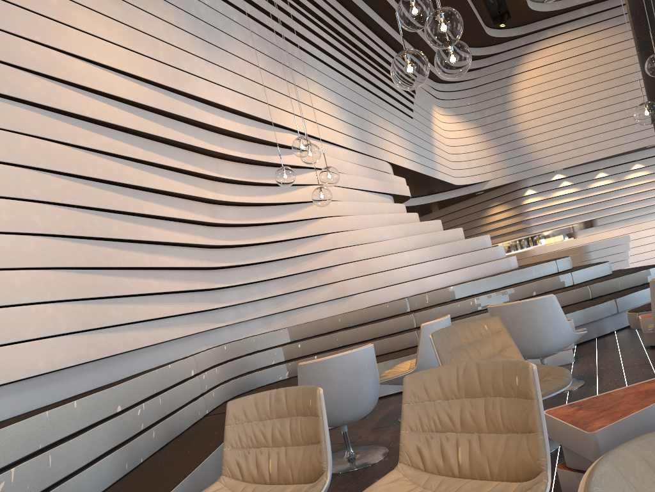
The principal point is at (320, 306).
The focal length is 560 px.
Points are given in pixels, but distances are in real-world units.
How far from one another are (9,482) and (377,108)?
7488mm

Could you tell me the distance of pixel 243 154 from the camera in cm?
510

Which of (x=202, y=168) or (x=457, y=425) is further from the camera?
(x=202, y=168)

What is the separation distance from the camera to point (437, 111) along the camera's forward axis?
12.5 m

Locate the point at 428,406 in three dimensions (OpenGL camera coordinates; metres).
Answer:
(0.42, -0.38, -2.19)

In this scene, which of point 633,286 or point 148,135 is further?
point 633,286

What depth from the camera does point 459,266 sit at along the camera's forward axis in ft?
23.4

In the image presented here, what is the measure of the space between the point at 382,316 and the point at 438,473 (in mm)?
4258

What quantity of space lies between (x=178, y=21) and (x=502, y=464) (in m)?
4.07

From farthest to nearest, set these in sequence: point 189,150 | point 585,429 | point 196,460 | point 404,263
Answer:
point 404,263
point 189,150
point 196,460
point 585,429

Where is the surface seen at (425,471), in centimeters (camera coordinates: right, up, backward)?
(40, -63, -215)

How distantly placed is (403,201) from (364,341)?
376 centimetres

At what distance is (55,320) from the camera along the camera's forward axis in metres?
2.99

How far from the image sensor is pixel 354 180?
7.00m

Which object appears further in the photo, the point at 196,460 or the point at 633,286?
the point at 633,286

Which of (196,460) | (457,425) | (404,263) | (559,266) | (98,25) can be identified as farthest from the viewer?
(559,266)

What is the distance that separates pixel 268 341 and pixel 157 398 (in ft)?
6.91

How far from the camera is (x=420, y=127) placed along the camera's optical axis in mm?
10740

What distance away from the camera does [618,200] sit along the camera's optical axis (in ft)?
44.5

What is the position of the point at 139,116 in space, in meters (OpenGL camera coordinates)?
(-1.25, 1.31, -3.88)

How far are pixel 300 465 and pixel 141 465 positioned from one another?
1.50 metres

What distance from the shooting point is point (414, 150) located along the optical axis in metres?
9.96

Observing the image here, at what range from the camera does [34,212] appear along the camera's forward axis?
2970 millimetres
